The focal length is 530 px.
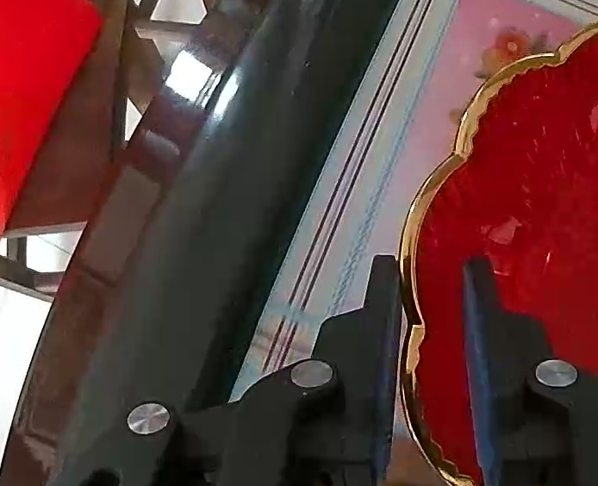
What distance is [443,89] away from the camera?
157 mm

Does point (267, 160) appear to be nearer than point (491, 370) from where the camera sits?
No

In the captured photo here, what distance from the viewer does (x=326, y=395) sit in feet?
0.263

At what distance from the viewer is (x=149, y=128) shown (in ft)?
0.540

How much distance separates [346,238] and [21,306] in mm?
941

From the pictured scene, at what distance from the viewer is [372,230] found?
0.148 metres

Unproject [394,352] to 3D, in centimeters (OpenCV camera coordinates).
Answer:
(1.6, 1.9, 9.1)

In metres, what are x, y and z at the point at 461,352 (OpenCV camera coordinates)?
(0.035, 0.025, 0.114)

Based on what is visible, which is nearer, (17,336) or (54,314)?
(54,314)

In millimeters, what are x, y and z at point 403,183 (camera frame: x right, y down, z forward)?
(30, -17, 151)

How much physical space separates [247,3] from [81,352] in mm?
125

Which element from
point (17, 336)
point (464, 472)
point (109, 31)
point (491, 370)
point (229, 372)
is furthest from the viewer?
point (17, 336)

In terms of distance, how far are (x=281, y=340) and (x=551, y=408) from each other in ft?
0.272

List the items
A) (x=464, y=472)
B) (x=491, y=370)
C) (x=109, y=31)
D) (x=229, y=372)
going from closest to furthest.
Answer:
(x=491, y=370) → (x=464, y=472) → (x=229, y=372) → (x=109, y=31)

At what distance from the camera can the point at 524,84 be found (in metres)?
0.122

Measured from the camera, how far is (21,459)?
0.142m

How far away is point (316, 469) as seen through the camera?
0.074 meters

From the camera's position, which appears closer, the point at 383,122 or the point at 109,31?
the point at 383,122

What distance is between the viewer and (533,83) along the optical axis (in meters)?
0.122

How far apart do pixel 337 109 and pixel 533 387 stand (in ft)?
0.354

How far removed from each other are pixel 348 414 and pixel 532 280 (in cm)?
7.8

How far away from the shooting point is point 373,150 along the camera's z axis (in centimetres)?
15.4

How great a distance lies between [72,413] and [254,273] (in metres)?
0.069
